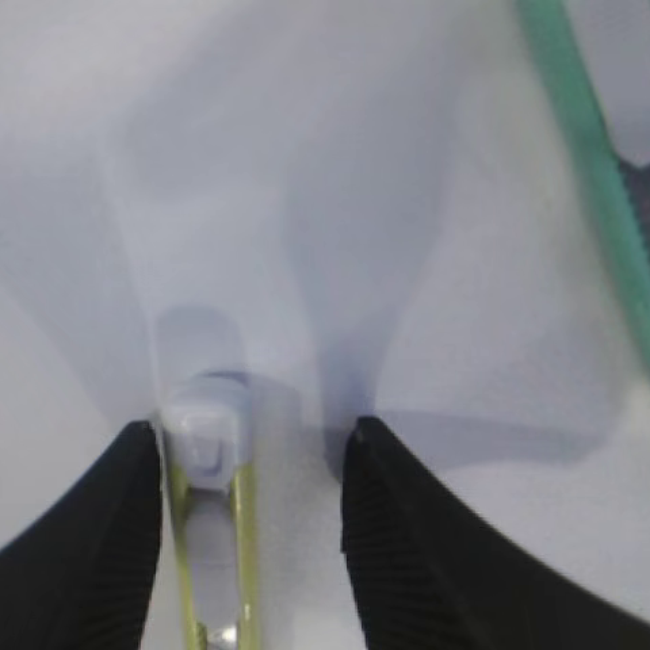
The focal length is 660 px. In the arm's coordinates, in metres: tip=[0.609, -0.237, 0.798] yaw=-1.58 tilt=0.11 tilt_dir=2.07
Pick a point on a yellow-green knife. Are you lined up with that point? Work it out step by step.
Yellow-green knife: pixel (210, 542)
Where the gripper would land: (248, 438)
Offset right in the picture ≈ -0.006 m
Offset up in the picture ≈ -0.014 m
Picture right, in the arm's axes = (cos(yaw), sin(yaw)) = (cos(-1.58), sin(-1.58)) = (-0.009, -1.000)
Picture up, in the arm's axes = (-sin(yaw), cos(yaw)) = (1.000, -0.009)
Move = offset right × picture right + offset up × picture up = -0.006 × (-0.009, -1.000) + (-0.014) × (1.000, -0.009) = (-0.014, 0.006) m
Target = tip + move = (0.609, -0.237) + (-0.014, 0.006) = (0.595, -0.231) m
Distance to move = √((-0.014)² + 0.006²) = 0.015 m
Lined up (within 0.02 m)? 0.015 < 0.02, so yes
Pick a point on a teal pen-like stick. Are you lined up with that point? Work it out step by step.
Teal pen-like stick: pixel (618, 229)
Where the gripper would land: (248, 438)
Offset right in the picture ≈ 0.053 m
Offset up in the picture ≈ 0.043 m
Picture right, in the arm's axes = (cos(yaw), sin(yaw)) = (cos(-1.58), sin(-1.58)) = (-0.009, -1.000)
Picture up, in the arm's axes = (-sin(yaw), cos(yaw)) = (1.000, -0.009)
Move = offset right × picture right + offset up × picture up = 0.053 × (-0.009, -1.000) + 0.043 × (1.000, -0.009) = (0.043, -0.053) m
Target = tip + move = (0.609, -0.237) + (0.043, -0.053) = (0.652, -0.290) m
Distance to move = √(0.043² + (-0.053)²) = 0.068 m
Lined up (within 0.02 m)? 0.068 ≥ 0.02, so no
